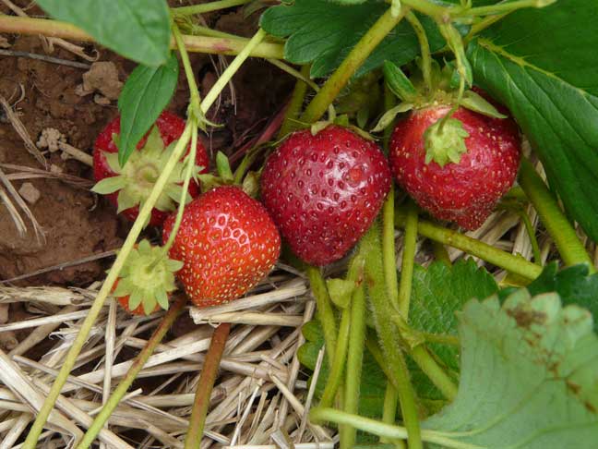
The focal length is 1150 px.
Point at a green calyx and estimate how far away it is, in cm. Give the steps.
Location: (145, 175)
Opposite edges: (91, 189), (202, 167)
Size in the image = √((202 − 91)² + (189 − 167)²) = 113 px
Real size ≈ 3.0 cm
Depth = focal length × real size / size in the image = 1150 × 3.0 / 113 = 30.5 cm
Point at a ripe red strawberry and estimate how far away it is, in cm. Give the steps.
Location: (324, 190)
Opposite edges: (302, 259), (346, 129)
Size in the image = √((346 − 302)² + (259 − 129)²) = 137 px
Real size ≈ 3.6 cm
Depth = focal length × real size / size in the image = 1150 × 3.6 / 137 = 30.2 cm
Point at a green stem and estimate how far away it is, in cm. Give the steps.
Location: (476, 248)
Opposite edges: (395, 217), (539, 274)
Size in the image = √((539 − 395)² + (274 − 217)²) = 155 px
Real size ≈ 4.2 cm
Depth = focal length × real size / size in the image = 1150 × 4.2 / 155 = 31.2 cm
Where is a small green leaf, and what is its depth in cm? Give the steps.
Location: (144, 102)
Opposite edges: (118, 159), (172, 53)
Size in the image = √((172 − 118)² + (159 − 53)²) = 119 px
Real size ≈ 2.9 cm
Depth = focal length × real size / size in the image = 1150 × 2.9 / 119 = 28.0 cm
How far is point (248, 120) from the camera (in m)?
0.350
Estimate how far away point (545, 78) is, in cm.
29.7
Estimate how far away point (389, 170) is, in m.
0.311
